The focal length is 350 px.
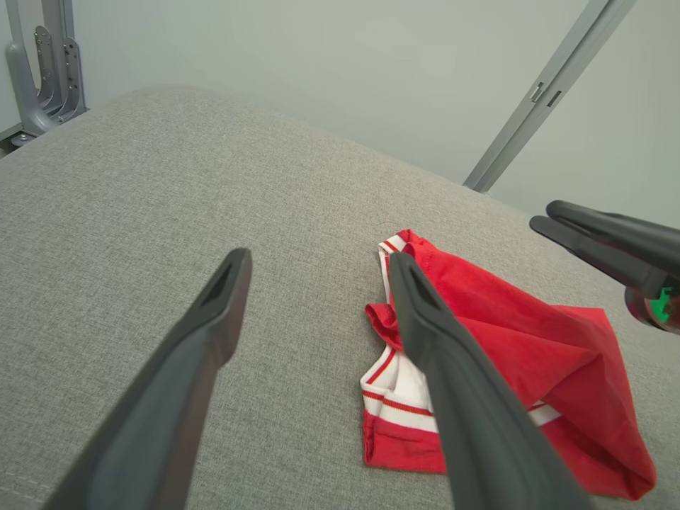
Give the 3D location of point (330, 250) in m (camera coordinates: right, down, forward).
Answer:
(-0.008, -0.004, 0.293)

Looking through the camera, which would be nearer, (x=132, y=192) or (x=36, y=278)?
(x=36, y=278)

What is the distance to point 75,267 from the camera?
205 millimetres

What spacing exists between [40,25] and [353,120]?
62.5 centimetres

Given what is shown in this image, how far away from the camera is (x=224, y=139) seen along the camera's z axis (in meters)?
0.35

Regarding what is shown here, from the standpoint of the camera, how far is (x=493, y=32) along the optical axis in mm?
609

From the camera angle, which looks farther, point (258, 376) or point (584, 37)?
point (584, 37)

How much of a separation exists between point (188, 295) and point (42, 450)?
0.11 meters

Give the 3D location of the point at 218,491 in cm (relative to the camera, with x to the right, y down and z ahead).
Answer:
(-6.2, 12.1, 17.3)

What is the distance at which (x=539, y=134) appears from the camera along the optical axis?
2.396 feet

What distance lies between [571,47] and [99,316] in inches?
31.93

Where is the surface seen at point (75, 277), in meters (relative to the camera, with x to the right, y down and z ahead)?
(-0.166, 0.014, 0.202)

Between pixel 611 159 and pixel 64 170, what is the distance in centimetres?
93.3

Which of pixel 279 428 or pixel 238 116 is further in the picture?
pixel 238 116

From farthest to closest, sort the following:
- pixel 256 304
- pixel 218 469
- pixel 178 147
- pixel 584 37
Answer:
pixel 584 37 → pixel 178 147 → pixel 256 304 → pixel 218 469

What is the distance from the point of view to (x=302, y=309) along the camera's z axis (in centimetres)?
24.6

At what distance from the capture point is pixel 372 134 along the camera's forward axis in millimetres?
735

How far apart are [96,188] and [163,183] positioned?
0.05 metres

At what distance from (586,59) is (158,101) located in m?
0.72

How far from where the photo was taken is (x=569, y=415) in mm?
245

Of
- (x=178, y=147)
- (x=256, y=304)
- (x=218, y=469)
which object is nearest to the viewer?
(x=218, y=469)

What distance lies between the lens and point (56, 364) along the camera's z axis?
0.560 feet

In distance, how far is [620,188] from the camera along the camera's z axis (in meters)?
0.78
